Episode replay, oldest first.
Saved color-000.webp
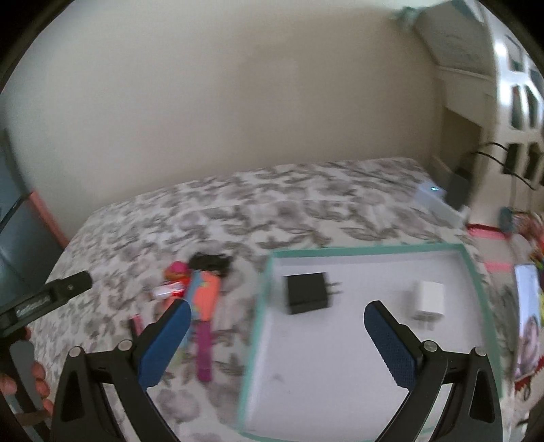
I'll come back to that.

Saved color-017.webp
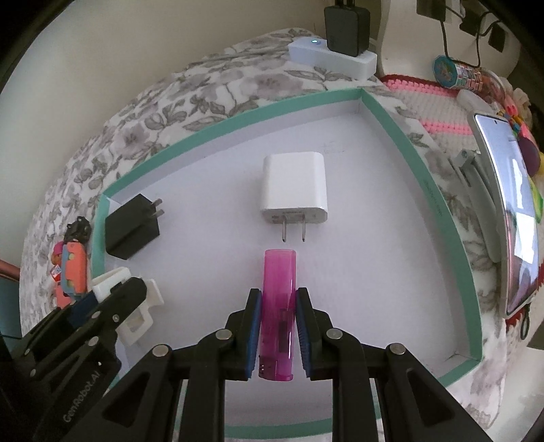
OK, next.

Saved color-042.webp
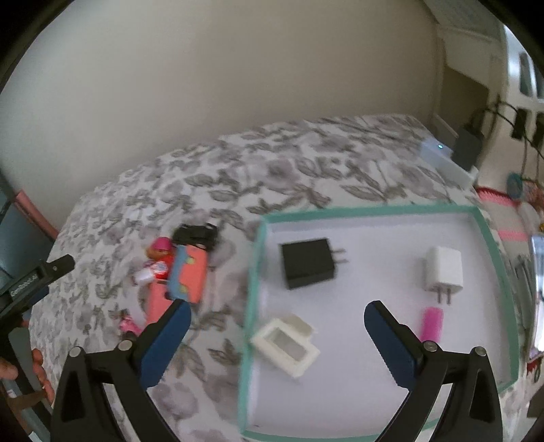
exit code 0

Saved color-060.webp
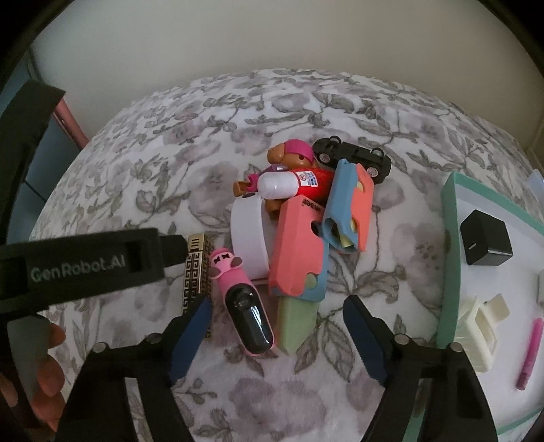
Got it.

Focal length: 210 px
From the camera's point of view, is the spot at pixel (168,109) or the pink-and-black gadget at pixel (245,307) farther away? the spot at pixel (168,109)
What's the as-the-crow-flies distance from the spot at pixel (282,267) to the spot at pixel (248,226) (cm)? about 3.1 cm
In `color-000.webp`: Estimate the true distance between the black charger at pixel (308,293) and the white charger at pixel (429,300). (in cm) about 14.6 cm
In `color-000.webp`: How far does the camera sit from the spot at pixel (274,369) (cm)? about 20.0 cm
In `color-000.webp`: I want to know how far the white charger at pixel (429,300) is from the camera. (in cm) about 18.4 cm
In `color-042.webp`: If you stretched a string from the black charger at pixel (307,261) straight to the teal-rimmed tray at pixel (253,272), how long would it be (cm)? about 5.5 cm
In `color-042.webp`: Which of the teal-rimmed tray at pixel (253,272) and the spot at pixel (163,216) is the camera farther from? the spot at pixel (163,216)
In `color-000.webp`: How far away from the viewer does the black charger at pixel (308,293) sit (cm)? about 23.0 cm
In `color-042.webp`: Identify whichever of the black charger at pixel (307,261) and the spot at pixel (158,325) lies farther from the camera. the black charger at pixel (307,261)
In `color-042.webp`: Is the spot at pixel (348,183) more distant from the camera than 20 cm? yes
